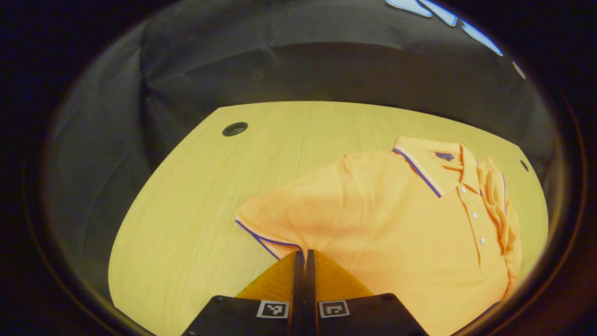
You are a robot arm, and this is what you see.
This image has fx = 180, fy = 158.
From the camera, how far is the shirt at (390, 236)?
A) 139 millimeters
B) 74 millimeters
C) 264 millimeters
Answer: A)
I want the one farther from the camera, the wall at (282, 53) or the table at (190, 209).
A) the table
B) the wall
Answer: B)
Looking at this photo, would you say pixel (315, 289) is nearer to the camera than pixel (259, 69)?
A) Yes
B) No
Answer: A)
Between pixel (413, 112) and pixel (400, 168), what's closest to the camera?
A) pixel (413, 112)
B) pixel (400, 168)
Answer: B)
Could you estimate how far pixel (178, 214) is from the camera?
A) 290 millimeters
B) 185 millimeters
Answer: B)
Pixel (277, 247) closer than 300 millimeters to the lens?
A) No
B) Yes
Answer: B)
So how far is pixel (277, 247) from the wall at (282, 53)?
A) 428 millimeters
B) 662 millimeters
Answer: A)
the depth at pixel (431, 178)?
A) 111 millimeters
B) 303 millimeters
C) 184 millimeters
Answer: C)
